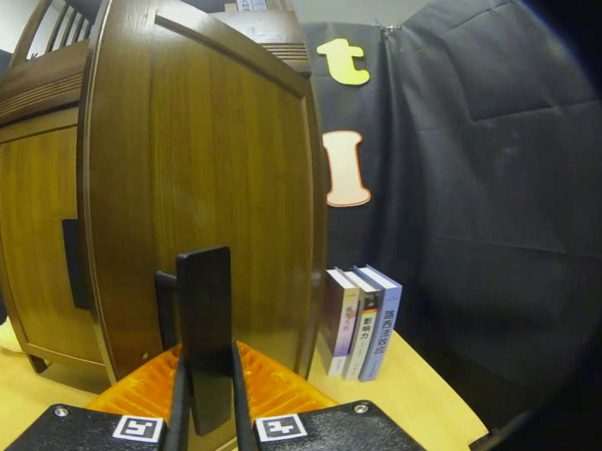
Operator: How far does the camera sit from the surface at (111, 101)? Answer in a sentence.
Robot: The camera sees the surface at (111, 101) at a depth of 104 millimetres.
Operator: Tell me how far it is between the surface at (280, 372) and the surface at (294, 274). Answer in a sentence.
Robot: The distance of the surface at (280, 372) from the surface at (294, 274) is about 199 millimetres.
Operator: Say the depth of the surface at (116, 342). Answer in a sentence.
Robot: The range from the camera to the surface at (116, 342) is 111 millimetres.
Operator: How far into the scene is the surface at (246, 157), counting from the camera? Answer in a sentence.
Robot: In this image, the depth of the surface at (246, 157) is roughly 219 millimetres.
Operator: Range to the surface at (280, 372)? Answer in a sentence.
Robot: The estimated depth of the surface at (280, 372) from the camera is 109 millimetres.
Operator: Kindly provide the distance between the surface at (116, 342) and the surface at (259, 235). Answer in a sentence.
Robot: The distance separating the surface at (116, 342) and the surface at (259, 235) is roughly 152 millimetres.
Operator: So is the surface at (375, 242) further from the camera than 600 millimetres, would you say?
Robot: Yes
